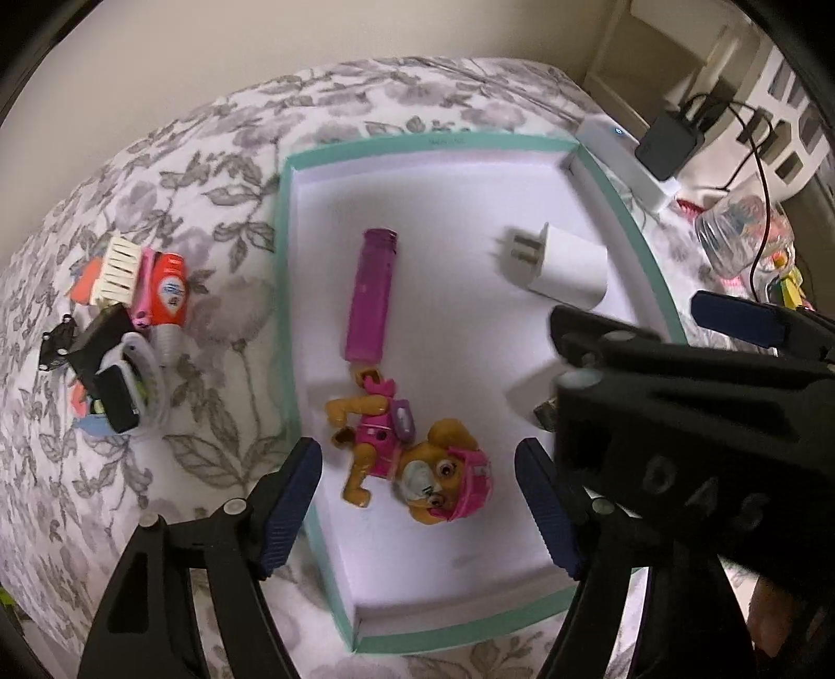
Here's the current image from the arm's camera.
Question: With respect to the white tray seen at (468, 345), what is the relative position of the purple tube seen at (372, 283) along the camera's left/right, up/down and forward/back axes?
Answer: 2.0 inches to the left, then 1.3 inches up, then 0.1 inches back

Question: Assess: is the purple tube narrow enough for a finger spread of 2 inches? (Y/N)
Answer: Y

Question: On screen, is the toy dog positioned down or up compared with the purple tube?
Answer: down

